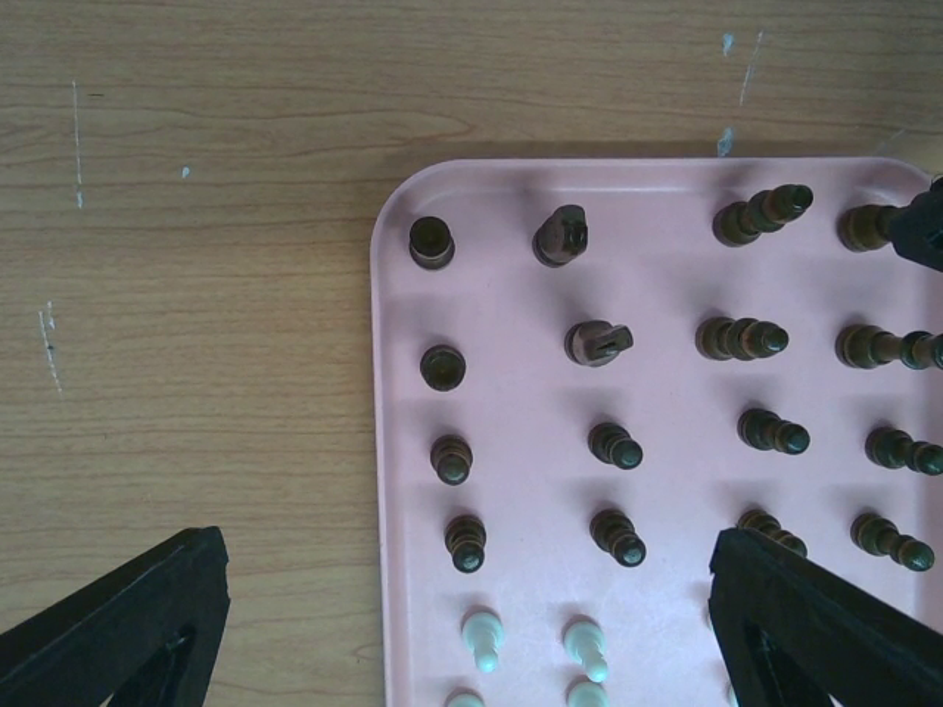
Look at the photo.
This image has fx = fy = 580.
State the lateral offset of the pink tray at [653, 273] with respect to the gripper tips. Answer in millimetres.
Right 70 millimetres
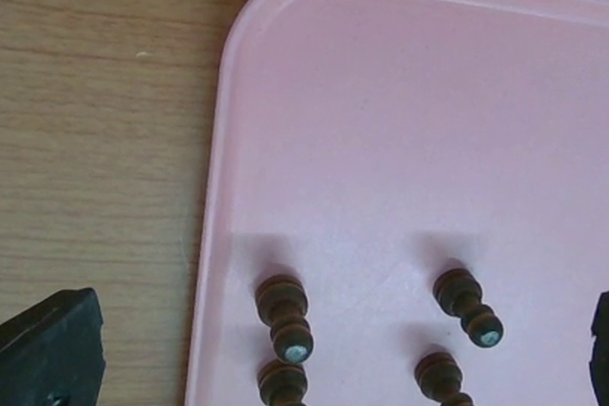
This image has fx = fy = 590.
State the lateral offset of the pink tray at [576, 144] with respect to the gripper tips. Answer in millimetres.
Right 77 millimetres
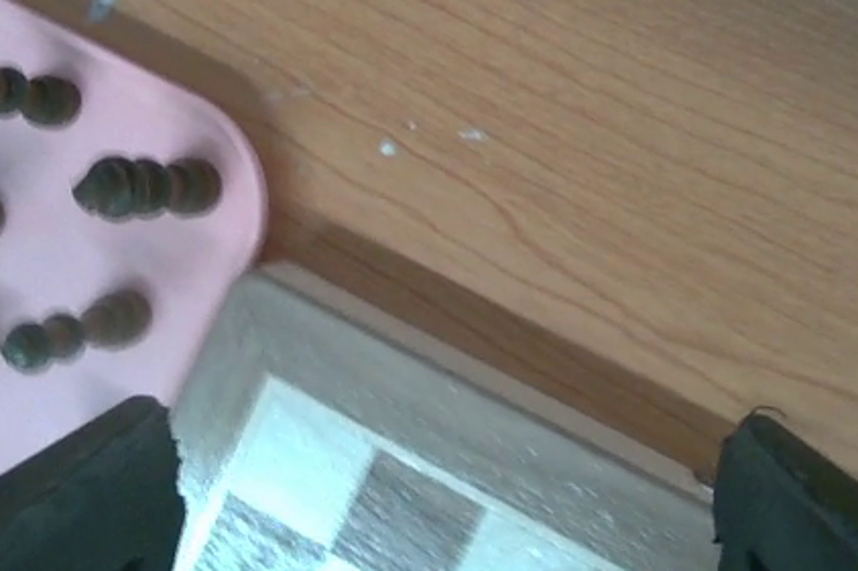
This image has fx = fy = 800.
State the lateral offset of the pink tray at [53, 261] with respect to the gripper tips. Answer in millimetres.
Left 123 millimetres
